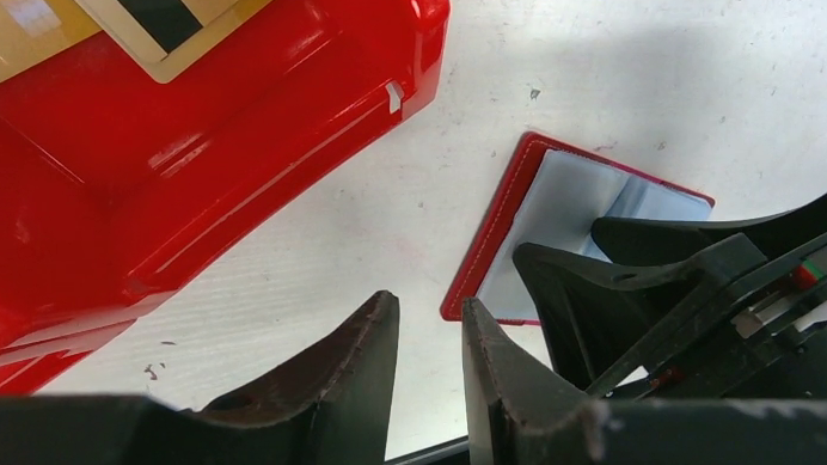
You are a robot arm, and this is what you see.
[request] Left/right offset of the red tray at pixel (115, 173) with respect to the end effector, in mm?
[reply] 102mm left to line up with the red tray at pixel (115, 173).
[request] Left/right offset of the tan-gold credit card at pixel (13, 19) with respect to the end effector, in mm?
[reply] 104mm left to line up with the tan-gold credit card at pixel (13, 19).
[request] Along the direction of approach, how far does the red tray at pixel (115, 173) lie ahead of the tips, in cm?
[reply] Still 4.0cm.
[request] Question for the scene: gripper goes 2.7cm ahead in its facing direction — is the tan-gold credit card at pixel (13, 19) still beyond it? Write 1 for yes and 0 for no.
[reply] 1
